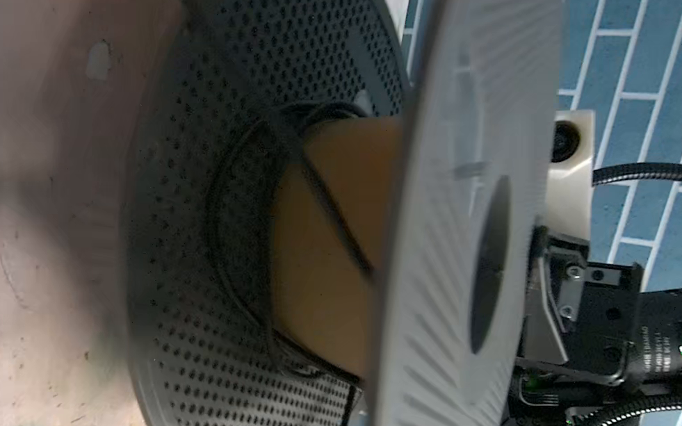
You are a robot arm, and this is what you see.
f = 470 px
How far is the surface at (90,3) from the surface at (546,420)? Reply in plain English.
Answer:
The vector from the surface at (90,3) to the surface at (546,420) has a length of 35 centimeters.
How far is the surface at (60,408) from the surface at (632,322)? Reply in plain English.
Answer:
The vector from the surface at (60,408) to the surface at (632,322) has a length of 28 centimeters.
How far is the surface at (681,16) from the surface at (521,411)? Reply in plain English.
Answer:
The vector from the surface at (681,16) to the surface at (521,411) has a length of 51 centimeters.
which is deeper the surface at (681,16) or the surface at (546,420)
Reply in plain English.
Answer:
Between the surface at (681,16) and the surface at (546,420), the more distant from the lens is the surface at (681,16).
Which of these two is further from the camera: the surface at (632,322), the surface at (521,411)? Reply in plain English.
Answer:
Between the surface at (632,322) and the surface at (521,411), the object deeper in the scene is the surface at (521,411).
